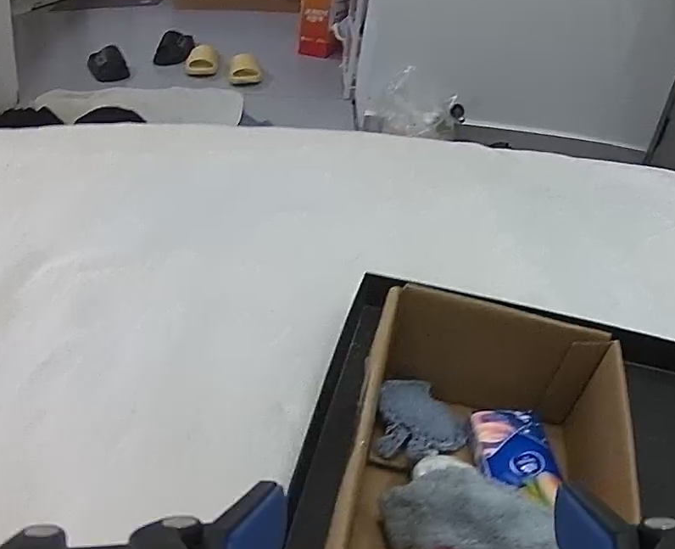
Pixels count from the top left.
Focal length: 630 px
(1) distance from camera to pixel column 662, row 406? [mm] A rough figure will do.
Solution: Somewhere near 451mm.
(2) Compute the depth of pixel column 482, row 534 in camera coordinates. [mm] A rough figure will do.
Solution: That's 295mm.
(3) What's the 3D distance pixel column 662, row 406 to pixel column 482, row 534? [mm] A rough figure will do.
Solution: roughly 246mm
(4) how far between pixel column 610, row 378 and pixel column 38, row 200
[mm] A rough figure will do.
Solution: The distance is about 567mm.
(5) Estimate the camera's range to pixel column 4, row 216. [mm] A rough figure will do.
Solution: I'd say 591mm.
(6) Tell me which of pixel column 38, row 200 and pixel column 662, row 457 is more distant from the lens.
Solution: The farther one is pixel column 38, row 200.
(7) Depth estimate for pixel column 610, row 378, please. [mm] A rough figure will do.
Solution: About 360mm.
